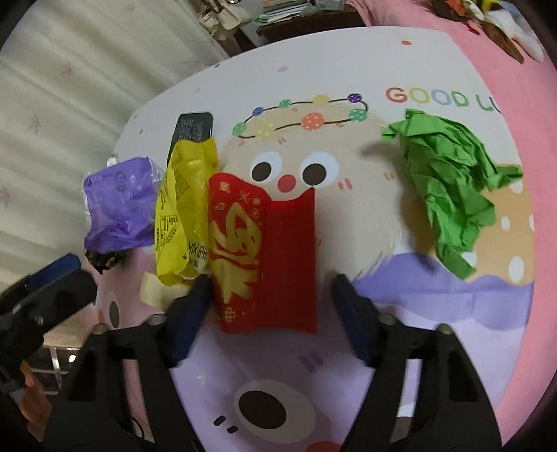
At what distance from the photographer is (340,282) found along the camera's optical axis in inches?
3.98

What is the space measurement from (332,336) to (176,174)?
13.5cm

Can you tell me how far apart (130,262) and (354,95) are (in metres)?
0.30

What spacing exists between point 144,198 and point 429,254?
217 millimetres

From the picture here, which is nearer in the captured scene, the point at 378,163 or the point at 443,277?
the point at 443,277

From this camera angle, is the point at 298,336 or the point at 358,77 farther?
the point at 358,77

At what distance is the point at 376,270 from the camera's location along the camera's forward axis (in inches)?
4.35

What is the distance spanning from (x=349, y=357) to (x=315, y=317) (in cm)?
3.4

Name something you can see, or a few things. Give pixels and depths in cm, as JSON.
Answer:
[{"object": "red envelope", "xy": [265, 257], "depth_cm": 13.6}, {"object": "green paper", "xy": [449, 184], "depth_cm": 7.7}, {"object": "yellow packet", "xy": [185, 216], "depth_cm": 11.6}]

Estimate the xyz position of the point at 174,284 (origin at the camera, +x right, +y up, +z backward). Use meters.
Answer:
(-0.062, -0.042, -0.123)

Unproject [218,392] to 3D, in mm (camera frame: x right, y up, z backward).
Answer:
(-43, -138, -126)

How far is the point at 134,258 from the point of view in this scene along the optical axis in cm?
21.6

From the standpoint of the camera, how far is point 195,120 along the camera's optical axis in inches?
7.97

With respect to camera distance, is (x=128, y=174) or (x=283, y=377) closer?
(x=283, y=377)

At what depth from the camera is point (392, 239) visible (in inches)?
4.37

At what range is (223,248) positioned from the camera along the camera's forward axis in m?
0.11

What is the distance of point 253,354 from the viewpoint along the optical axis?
0.13 meters

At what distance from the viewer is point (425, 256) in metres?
0.10
